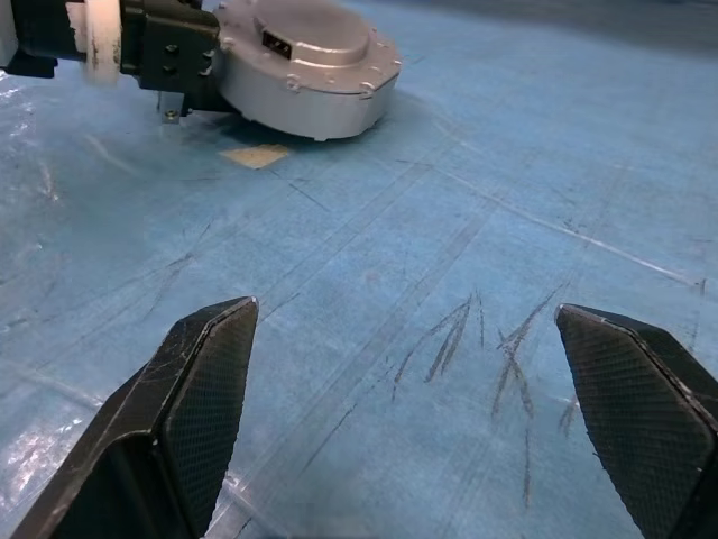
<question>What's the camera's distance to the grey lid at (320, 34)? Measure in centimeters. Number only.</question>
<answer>20.6</answer>
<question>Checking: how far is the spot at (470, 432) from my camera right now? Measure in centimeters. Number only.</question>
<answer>12.0</answer>
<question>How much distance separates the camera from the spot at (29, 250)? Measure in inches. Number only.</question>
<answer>6.7</answer>
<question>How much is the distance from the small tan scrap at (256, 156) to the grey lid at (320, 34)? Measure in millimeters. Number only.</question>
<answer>65</answer>
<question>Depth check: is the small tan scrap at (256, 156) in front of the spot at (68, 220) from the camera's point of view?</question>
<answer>no</answer>
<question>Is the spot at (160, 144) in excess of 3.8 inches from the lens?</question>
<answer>yes</answer>
